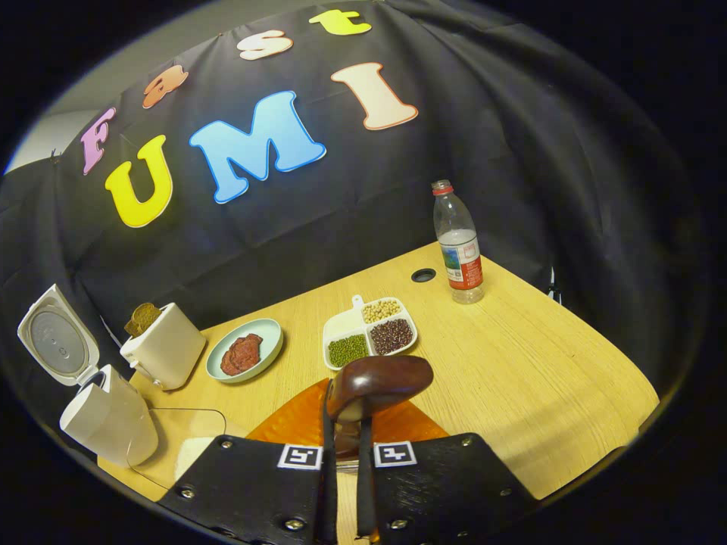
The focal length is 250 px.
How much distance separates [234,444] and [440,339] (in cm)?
32.7

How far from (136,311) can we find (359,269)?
655 mm

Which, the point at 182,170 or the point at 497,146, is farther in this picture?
the point at 182,170

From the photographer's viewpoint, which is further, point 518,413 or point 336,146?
point 336,146

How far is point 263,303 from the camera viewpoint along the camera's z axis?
2.505ft

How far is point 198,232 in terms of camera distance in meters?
0.64

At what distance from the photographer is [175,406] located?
1.097ft

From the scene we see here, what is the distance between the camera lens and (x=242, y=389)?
362 mm

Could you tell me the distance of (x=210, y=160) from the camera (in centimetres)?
55.9

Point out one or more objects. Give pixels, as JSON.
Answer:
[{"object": "table", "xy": [539, 378]}]

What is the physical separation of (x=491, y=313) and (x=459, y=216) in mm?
177

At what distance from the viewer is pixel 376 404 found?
75 mm

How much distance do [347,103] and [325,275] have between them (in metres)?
0.60

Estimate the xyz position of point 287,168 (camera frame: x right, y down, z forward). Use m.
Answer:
(-0.206, -0.333, 0.598)

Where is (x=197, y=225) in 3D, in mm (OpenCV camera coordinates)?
(-528, -175, 632)

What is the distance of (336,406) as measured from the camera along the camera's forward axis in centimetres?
7.9

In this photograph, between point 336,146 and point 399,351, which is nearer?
point 399,351

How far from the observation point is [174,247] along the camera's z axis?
638mm
